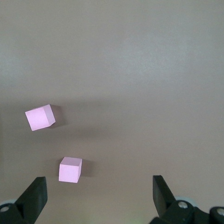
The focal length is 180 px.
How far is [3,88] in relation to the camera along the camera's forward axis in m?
0.60

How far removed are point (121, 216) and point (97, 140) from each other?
314mm

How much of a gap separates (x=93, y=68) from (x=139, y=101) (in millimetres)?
182

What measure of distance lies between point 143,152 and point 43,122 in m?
0.34

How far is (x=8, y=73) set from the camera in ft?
1.93

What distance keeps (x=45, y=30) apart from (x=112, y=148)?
439 mm

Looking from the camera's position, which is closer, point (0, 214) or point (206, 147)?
point (0, 214)

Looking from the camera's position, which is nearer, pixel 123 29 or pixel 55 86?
pixel 123 29

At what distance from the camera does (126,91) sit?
58.7 cm

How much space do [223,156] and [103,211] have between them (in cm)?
47.6

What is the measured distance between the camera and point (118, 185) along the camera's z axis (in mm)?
652

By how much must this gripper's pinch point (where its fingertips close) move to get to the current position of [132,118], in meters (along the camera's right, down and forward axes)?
(0.080, -0.038, 0.441)

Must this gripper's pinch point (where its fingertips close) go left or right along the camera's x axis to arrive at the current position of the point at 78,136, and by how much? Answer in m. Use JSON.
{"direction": "left", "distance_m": 0.102}

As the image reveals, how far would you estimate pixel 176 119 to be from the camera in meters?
0.60

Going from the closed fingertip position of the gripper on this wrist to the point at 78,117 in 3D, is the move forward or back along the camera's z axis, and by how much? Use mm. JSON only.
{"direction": "forward", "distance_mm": 445}

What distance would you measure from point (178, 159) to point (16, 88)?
23.72 inches

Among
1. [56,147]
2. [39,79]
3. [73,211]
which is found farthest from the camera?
[73,211]

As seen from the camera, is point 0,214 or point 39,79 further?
point 39,79

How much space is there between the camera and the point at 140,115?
1.971 feet

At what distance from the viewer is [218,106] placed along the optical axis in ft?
1.93

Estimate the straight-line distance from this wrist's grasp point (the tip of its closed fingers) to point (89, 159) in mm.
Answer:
490

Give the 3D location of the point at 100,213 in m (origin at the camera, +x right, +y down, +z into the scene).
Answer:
(-0.043, 0.382, 0.676)

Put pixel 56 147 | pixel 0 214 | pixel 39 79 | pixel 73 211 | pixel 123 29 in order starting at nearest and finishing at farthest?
pixel 0 214 < pixel 123 29 < pixel 39 79 < pixel 56 147 < pixel 73 211

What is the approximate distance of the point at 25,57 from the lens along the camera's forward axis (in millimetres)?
576

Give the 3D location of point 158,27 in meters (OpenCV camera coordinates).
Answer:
(0.140, -0.258, 0.547)

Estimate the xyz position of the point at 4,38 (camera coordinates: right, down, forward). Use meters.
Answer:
(-0.339, -0.232, 0.567)

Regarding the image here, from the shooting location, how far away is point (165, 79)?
0.58 m
